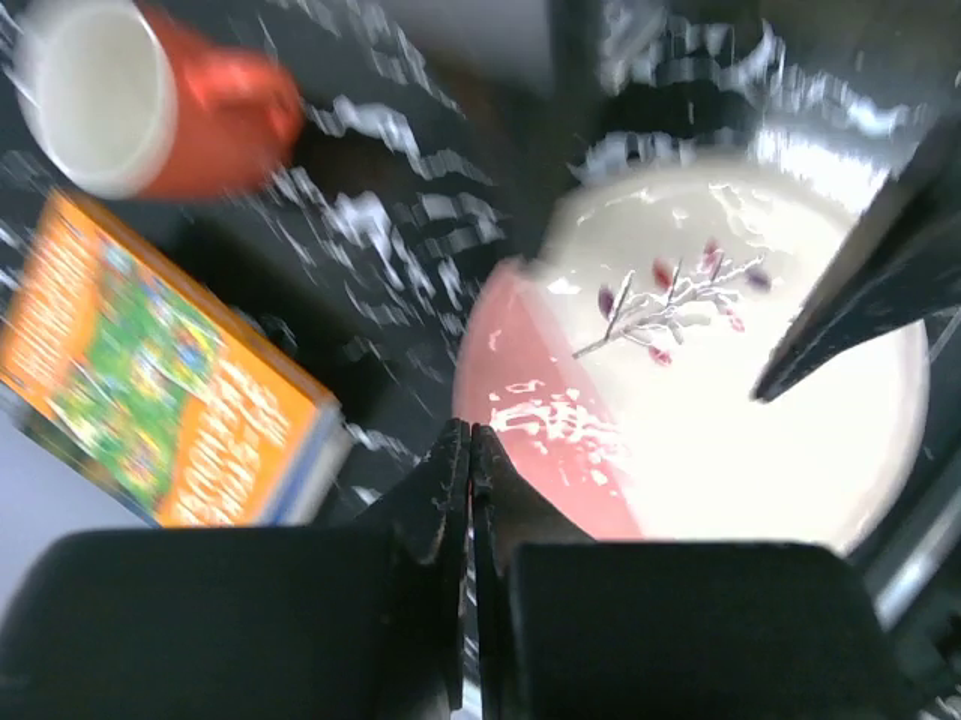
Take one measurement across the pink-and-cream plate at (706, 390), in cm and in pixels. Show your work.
True size: about 22.1 cm
Edges: (464, 336), (926, 361)
Size in the image = sqrt((926 - 464)^2 + (361 - 336)^2) = 463 px
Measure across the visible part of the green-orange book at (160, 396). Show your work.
True size: about 22.4 cm
Edges: (22, 286), (310, 516)
Size in the image = sqrt((310 - 22)^2 + (516 - 286)^2) = 369 px
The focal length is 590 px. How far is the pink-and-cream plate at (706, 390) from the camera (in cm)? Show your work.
Distance = focal length * true size / size in the image = 590 * 22.1 / 463 = 28.2 cm
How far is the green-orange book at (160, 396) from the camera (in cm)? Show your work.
Distance = focal length * true size / size in the image = 590 * 22.4 / 369 = 35.8 cm
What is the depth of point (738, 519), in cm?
29.3
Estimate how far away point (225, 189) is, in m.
0.312
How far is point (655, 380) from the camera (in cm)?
29.5
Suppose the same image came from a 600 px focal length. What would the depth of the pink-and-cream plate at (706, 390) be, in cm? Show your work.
Distance = focal length * true size / size in the image = 600 * 22.1 / 463 = 28.6 cm
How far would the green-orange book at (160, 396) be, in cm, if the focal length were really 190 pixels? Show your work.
Distance = focal length * true size / size in the image = 190 * 22.4 / 369 = 11.5 cm
